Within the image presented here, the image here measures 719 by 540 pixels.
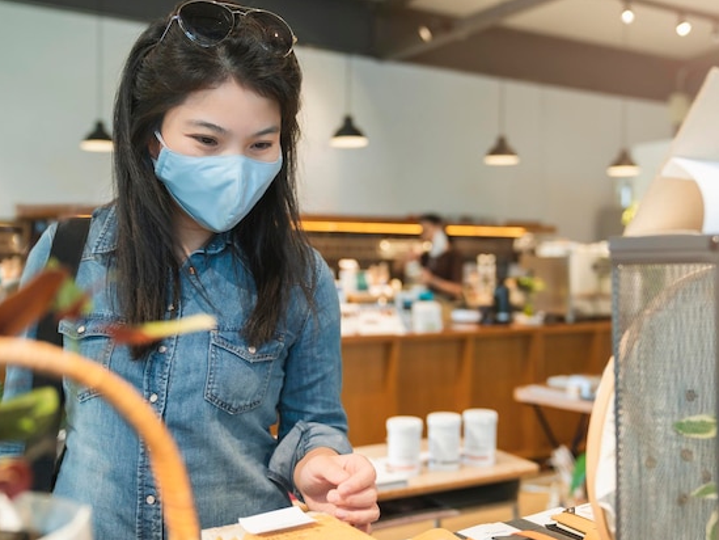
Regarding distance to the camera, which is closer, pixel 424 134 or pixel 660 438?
pixel 660 438

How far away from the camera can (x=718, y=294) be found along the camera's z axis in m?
0.69

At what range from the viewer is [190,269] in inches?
50.8

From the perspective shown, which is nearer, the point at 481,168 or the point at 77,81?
the point at 77,81

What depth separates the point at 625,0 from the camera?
7800mm

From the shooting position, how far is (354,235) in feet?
30.1

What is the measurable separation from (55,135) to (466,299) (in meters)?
4.47

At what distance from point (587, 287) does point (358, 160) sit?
3.34m

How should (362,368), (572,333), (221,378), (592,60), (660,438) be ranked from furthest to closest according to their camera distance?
(592,60) > (572,333) > (362,368) > (221,378) > (660,438)

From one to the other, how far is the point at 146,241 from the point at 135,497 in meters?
0.41

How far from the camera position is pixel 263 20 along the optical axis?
4.10 feet

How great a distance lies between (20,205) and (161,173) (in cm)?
660

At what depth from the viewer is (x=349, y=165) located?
28.9 ft

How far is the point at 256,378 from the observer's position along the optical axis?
1266mm

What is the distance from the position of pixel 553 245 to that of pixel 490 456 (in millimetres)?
5600

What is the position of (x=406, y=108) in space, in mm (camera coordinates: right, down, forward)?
(577, -1979, 9167)

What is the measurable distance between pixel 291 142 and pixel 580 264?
18.3 ft

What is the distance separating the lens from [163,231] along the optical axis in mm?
1264

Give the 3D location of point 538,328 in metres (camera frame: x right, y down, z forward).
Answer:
(1.44, 0.47, 6.02)

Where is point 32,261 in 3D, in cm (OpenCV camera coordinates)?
(-56, -1, 129)

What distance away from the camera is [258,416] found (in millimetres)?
1277

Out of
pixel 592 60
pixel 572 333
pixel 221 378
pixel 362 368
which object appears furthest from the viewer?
pixel 592 60

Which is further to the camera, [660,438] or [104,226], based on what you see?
[104,226]
